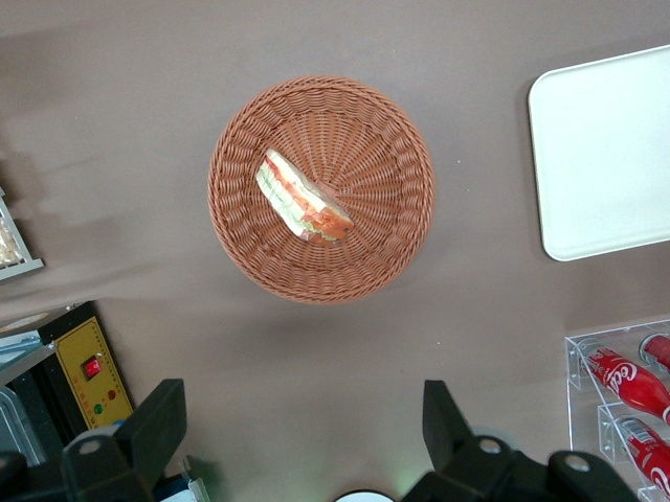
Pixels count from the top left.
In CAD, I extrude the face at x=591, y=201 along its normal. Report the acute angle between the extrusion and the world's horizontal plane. approximately 90 degrees
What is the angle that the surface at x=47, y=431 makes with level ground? approximately 9 degrees
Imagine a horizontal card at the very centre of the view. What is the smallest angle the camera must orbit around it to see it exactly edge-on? approximately 78 degrees
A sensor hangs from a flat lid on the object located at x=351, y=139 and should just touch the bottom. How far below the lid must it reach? approximately 1.8 inches
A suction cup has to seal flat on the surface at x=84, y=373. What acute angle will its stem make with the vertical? approximately 89 degrees
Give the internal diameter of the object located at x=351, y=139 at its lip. approximately 10.8 inches
